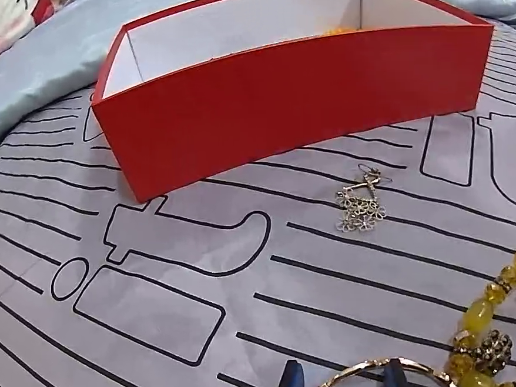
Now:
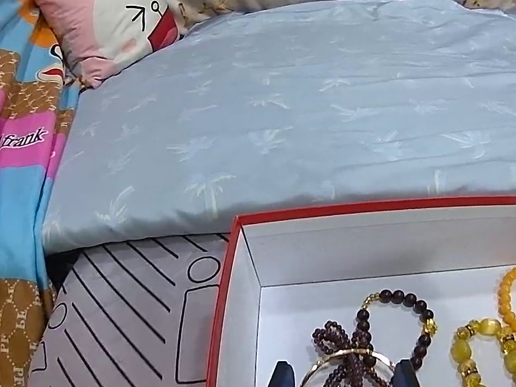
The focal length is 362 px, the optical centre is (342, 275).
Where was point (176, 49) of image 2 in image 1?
[56, 17]
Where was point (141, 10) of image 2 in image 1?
out of view
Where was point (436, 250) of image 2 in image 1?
[266, 24]
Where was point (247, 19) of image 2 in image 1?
out of view
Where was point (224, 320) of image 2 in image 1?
[120, 50]
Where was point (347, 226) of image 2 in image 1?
[199, 15]
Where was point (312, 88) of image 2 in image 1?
out of view
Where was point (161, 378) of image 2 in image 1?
[74, 145]
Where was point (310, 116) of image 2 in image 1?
[172, 2]
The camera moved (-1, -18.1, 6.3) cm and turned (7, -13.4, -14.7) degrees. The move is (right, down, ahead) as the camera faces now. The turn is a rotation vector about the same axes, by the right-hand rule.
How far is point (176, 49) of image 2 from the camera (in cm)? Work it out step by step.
Match in image 1: (56, 17)
Lens distortion: too large to triangulate
Estimated depth ≈ 60.6 cm
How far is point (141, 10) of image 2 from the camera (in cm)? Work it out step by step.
Match in image 1: out of view, so can't triangulate
Estimated depth ≈ 54.5 cm
